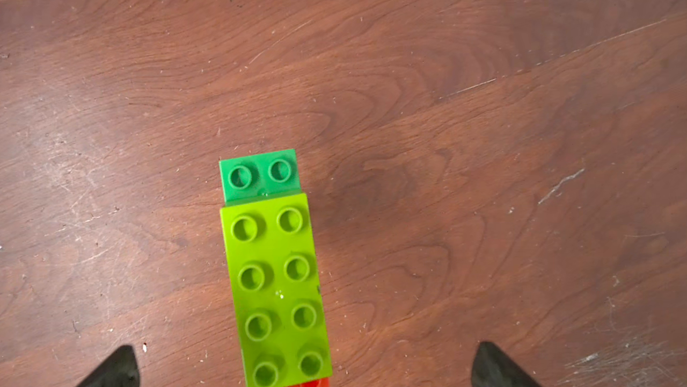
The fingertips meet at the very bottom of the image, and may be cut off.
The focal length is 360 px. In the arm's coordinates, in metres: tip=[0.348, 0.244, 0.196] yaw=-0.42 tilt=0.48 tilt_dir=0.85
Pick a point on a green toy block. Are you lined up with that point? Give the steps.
Green toy block: at (276, 290)
Where the gripper would land: (295, 310)
Error right in the picture ~ -0.006 m
Error up in the picture ~ 0.007 m
Picture right, in the arm's axes = (cos(yaw), sin(yaw)) = (cos(-0.42), sin(-0.42)) = (0.913, -0.408)
Picture up, in the arm's axes = (-sin(yaw), cos(yaw)) = (0.408, 0.913)
Move = error right * picture right + error up * picture up = -0.006 * (0.913, -0.408) + 0.007 * (0.408, 0.913) = (-0.003, 0.009) m
Goal = tip + move = (0.348, 0.244) + (-0.003, 0.009) = (0.345, 0.253) m
Length of the move = sqrt((-0.003)**2 + 0.009**2) = 0.009 m
Lined up (within 0.02 m)? 0.009 < 0.02, so yes
